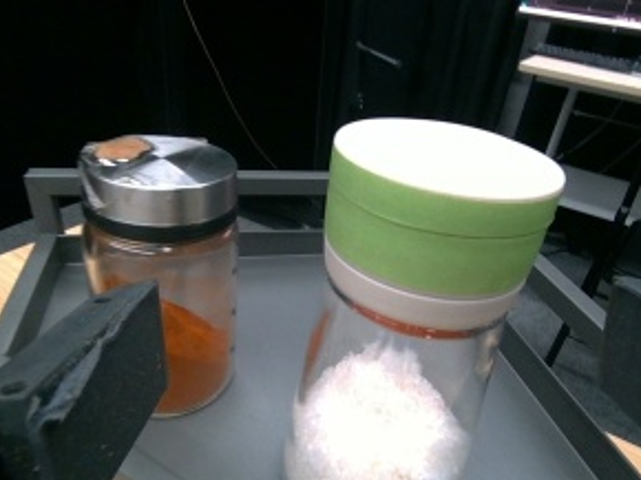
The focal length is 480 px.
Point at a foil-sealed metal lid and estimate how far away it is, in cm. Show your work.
Pixel: (158, 180)
Edges: (82, 182), (235, 182)
Size in pixels = 235 - 82 = 153 px
Physical size ≈ 4.6 cm
Depth = focal length × physical size / size in pixels = 480 × 4.6 / 153 = 14.4 cm
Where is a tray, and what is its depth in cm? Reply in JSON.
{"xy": [551, 478], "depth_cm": 19.7}
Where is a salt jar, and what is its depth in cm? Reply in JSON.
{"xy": [443, 193], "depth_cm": 9.4}
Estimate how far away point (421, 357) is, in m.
0.116
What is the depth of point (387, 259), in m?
0.104
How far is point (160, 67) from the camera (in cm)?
128.1
